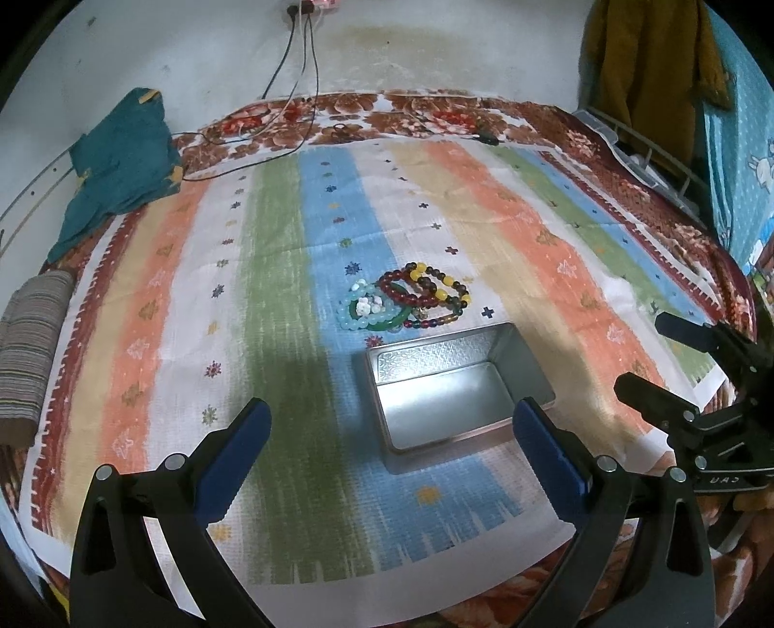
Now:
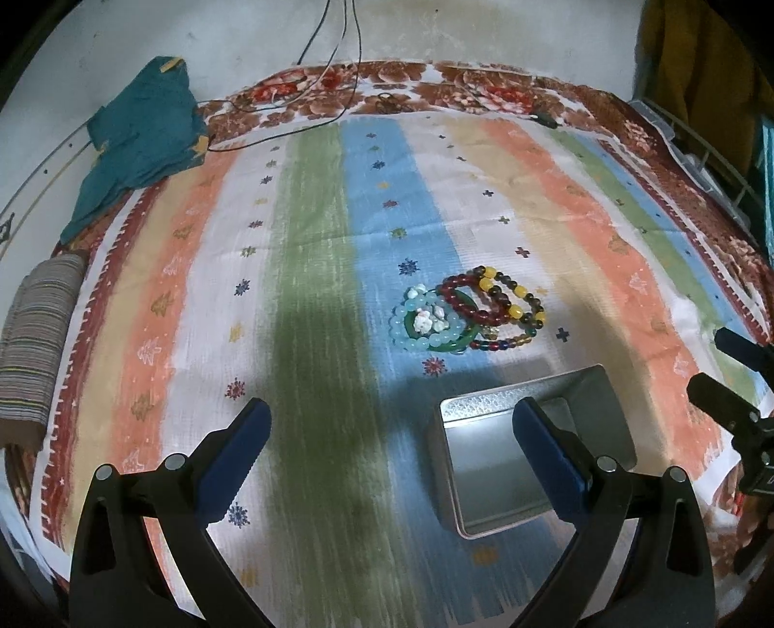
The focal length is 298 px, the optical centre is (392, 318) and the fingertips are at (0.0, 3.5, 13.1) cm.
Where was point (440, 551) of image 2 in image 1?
[388, 494]
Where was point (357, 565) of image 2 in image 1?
[315, 509]
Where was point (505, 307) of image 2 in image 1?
[432, 291]
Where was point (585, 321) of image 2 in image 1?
[509, 301]
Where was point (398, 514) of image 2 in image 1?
[348, 461]
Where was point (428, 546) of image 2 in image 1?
[378, 489]
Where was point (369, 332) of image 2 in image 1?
[320, 318]
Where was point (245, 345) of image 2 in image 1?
[221, 335]
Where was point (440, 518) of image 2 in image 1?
[386, 463]
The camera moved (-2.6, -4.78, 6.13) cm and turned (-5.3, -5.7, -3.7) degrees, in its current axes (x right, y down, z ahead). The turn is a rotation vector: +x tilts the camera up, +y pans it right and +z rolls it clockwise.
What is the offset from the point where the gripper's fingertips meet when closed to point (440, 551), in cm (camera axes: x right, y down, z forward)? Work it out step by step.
Match in image 1: (388, 494)
Lens distortion: too large to triangulate
Depth: about 16.8 cm
Right of the camera: about 3.6 cm
Down from the camera: about 17.2 cm
From the fingertips = (right, down, depth) - fingertips = (3.6, 17.2, 16.8) - (0.0, 3.5, 13.1) = (3.6, 13.7, 3.7) cm
Is that point where the fingertips would close? no
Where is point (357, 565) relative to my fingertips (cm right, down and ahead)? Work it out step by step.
Match in image 1: (315, 509)
Lens distortion: too large to triangulate
Depth: about 16.2 cm
Right of the camera: about -2.5 cm
Down from the camera: about 18.2 cm
From the fingertips = (right, down, depth) - fingertips = (-2.5, 18.2, 16.2) - (0.0, 3.5, 13.1) = (-2.5, 14.7, 3.1) cm
Is that point where the fingertips would close? no
